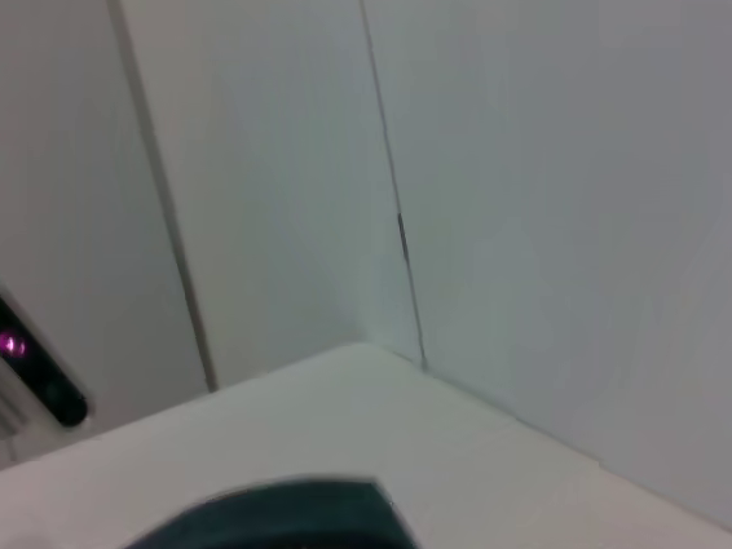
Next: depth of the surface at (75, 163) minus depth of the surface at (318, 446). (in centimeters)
My estimate is 71cm.
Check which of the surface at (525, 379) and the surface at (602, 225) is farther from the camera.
It's the surface at (525, 379).
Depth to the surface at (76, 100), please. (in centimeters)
132cm, roughly.
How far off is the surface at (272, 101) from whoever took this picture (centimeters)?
I'd say 82cm.
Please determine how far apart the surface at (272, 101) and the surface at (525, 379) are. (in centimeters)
Around 41cm, point to point.
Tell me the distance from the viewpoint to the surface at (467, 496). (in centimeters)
Around 54cm.
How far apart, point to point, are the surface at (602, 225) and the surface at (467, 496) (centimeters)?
Somewhere around 20cm.
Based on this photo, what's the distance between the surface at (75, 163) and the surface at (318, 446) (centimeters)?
Roughly 91cm.
